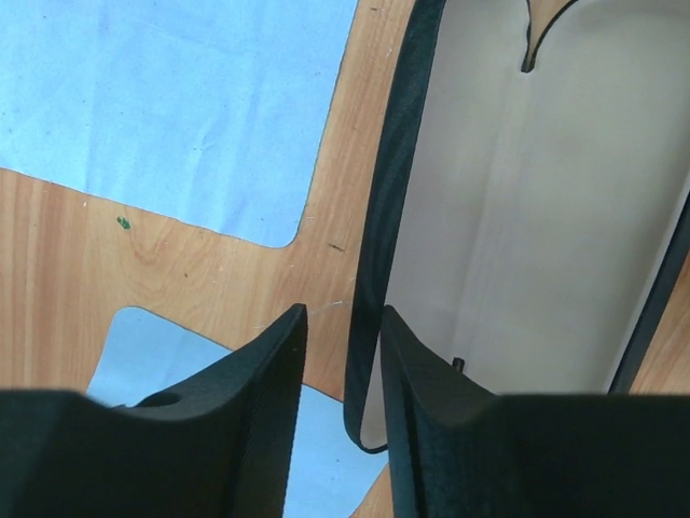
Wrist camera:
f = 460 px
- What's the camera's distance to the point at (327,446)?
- 8.7 in.
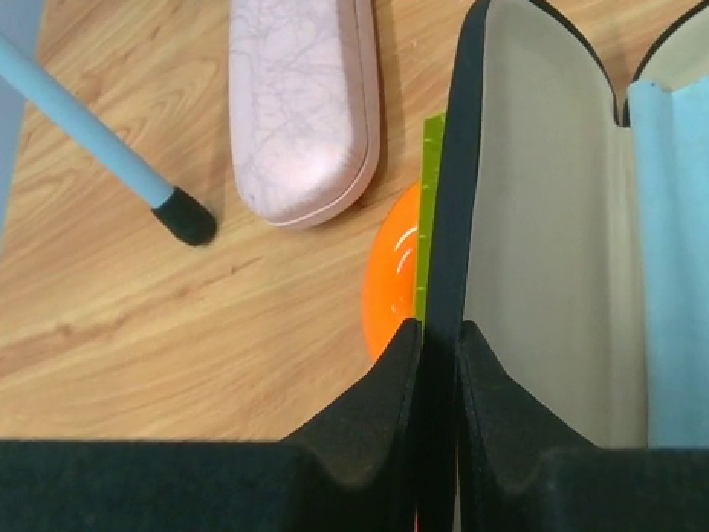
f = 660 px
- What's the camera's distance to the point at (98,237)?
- 16.1 in.
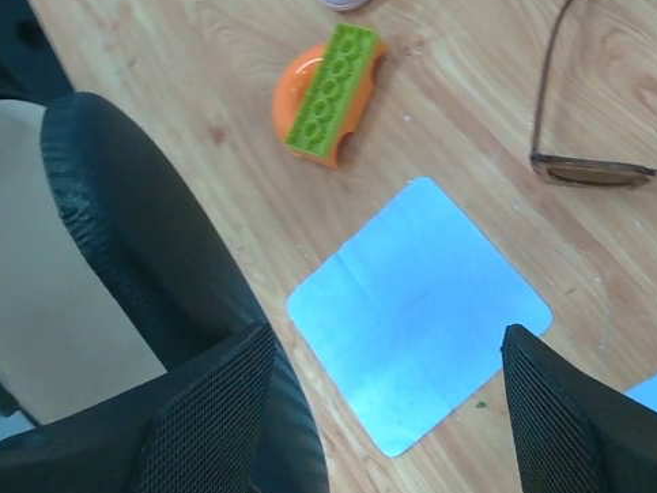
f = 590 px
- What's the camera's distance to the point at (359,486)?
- 14.5 in.
